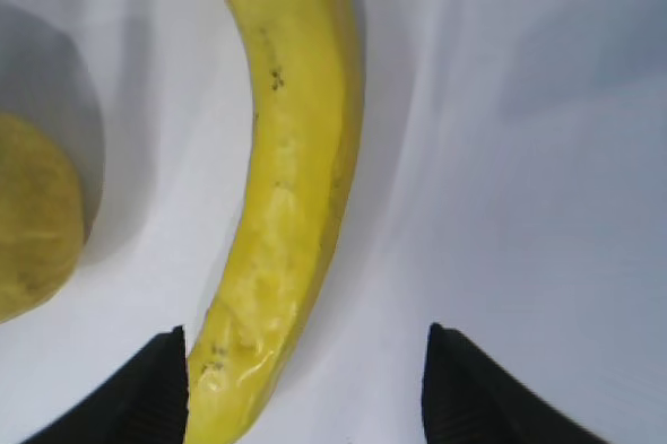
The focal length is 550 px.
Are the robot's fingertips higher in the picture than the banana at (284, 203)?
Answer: No.
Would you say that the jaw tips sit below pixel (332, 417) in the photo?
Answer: No.
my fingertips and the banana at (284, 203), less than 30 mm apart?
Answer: No.
